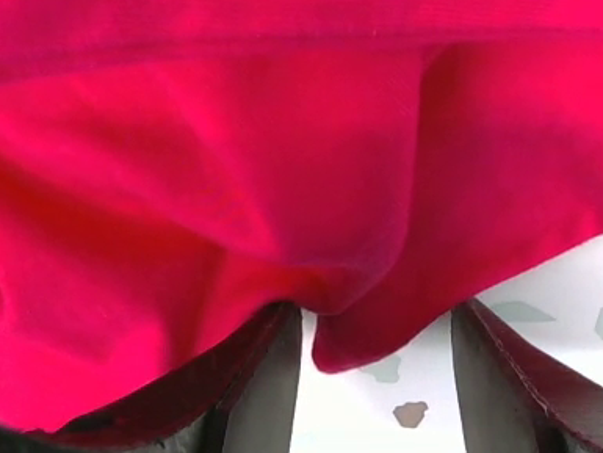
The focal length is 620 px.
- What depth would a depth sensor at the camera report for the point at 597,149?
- 11.2 cm.
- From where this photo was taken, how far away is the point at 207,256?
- 14.2 cm.
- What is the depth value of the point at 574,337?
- 14.2 cm.
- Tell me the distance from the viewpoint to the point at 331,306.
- 14.0 cm.
